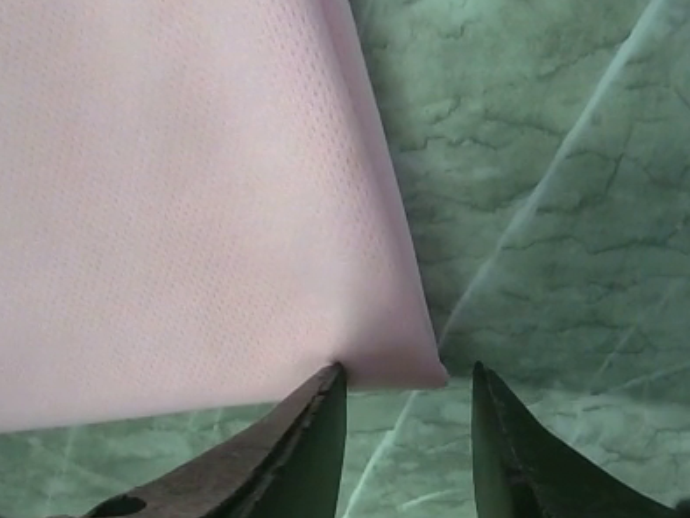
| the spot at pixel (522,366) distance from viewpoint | 0.149 meters. |
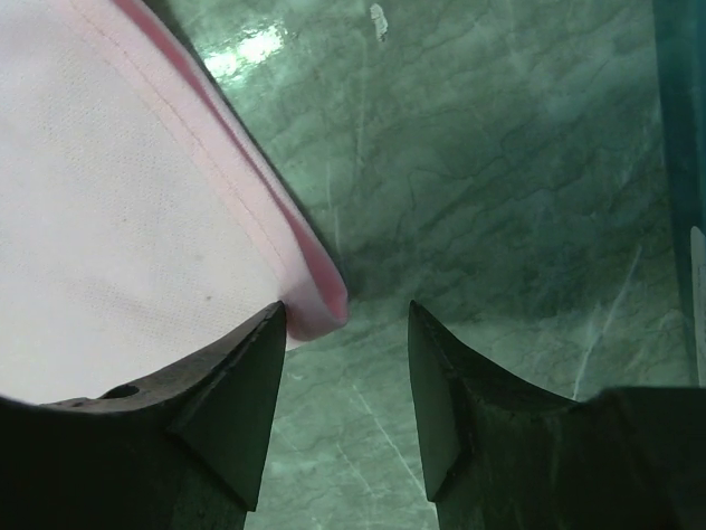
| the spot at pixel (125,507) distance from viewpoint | 0.057 meters. |
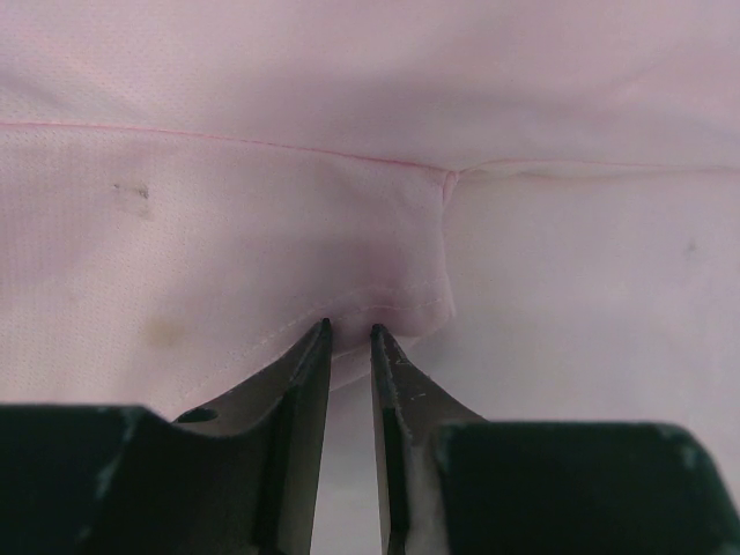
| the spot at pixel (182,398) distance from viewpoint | 0.150 meters. |
